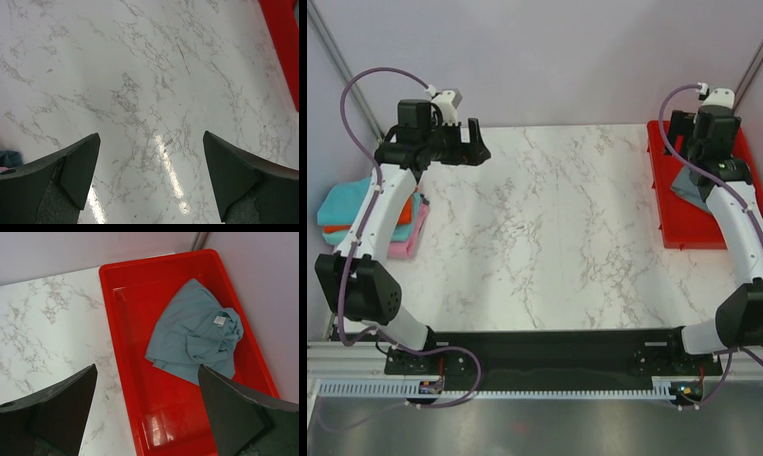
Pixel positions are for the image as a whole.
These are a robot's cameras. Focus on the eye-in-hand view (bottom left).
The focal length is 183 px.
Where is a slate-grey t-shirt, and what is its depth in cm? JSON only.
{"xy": [196, 344], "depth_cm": 41.1}
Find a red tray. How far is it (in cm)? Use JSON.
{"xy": [126, 348], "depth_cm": 43.4}
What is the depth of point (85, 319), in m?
0.45
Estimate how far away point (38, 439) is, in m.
0.07
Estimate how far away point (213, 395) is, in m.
0.12
